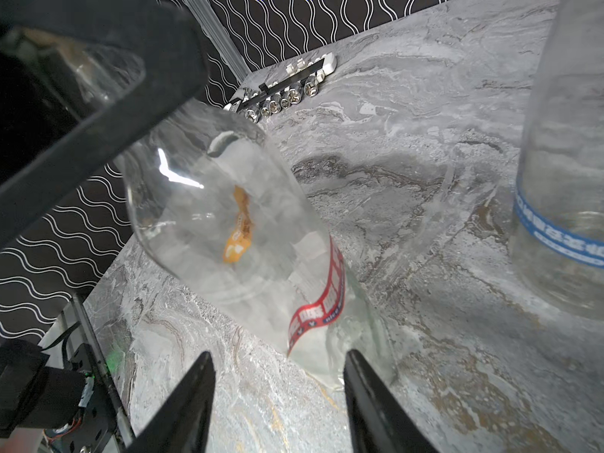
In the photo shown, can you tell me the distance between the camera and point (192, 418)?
7.2 centimetres

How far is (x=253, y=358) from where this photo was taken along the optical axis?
0.261 m

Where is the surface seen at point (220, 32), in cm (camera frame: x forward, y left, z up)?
(70.0, 23.6, 51.9)

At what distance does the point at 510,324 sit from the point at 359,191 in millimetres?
174

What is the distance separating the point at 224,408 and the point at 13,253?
554mm

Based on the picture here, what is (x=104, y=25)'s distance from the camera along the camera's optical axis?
4.9 cm

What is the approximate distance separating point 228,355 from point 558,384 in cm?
26.2

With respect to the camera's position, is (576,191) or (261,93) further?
(261,93)

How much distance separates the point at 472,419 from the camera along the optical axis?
0.559ft

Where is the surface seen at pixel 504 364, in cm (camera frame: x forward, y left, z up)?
(17.7, -13.0, -8.3)

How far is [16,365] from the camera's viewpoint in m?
0.267

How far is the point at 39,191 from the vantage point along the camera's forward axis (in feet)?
0.174

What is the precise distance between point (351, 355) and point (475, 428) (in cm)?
13.8

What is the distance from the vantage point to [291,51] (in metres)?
0.664

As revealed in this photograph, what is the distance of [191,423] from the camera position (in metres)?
0.071

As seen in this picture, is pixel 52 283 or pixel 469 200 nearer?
pixel 469 200

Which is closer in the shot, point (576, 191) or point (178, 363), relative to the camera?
point (576, 191)

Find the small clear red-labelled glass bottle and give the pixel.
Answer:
(227, 219)
